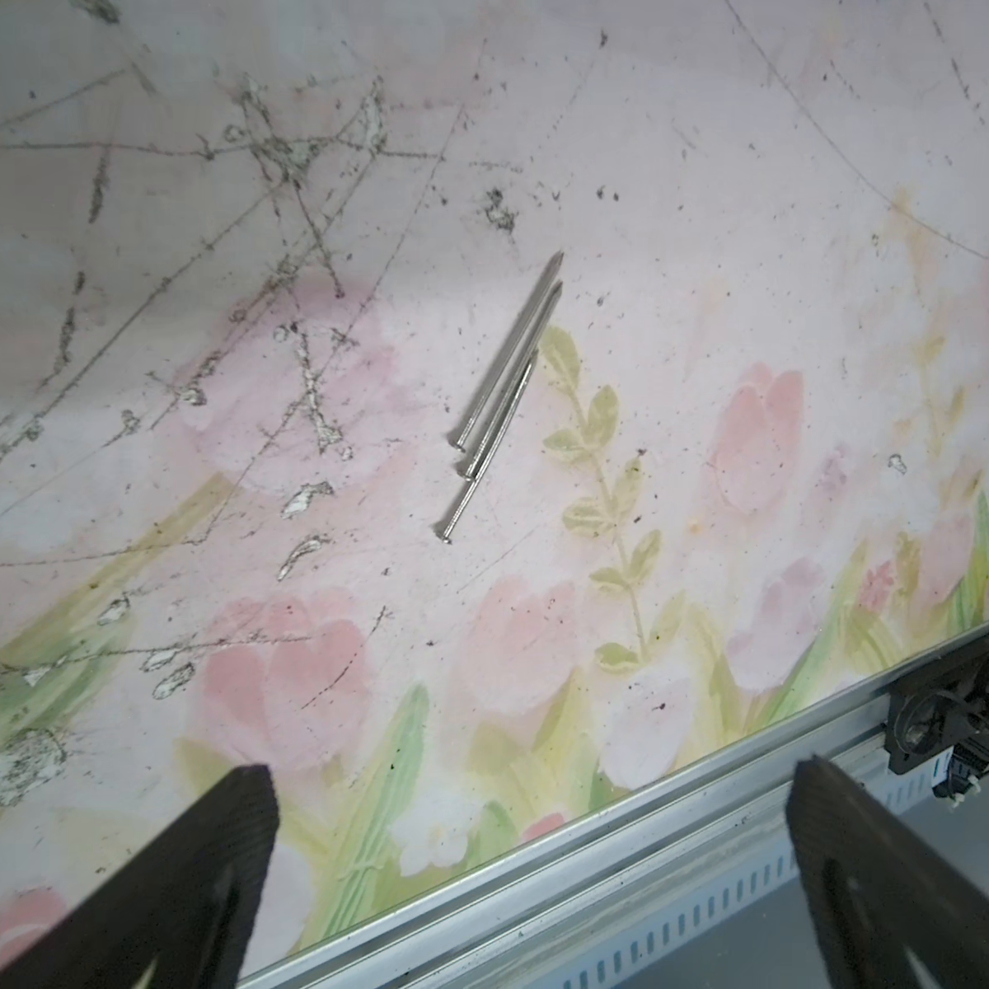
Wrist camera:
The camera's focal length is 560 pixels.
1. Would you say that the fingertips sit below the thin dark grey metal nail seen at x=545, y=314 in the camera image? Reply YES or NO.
YES.
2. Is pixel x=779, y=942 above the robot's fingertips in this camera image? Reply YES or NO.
NO.
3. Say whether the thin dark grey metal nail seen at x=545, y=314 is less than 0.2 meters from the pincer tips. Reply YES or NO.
YES.
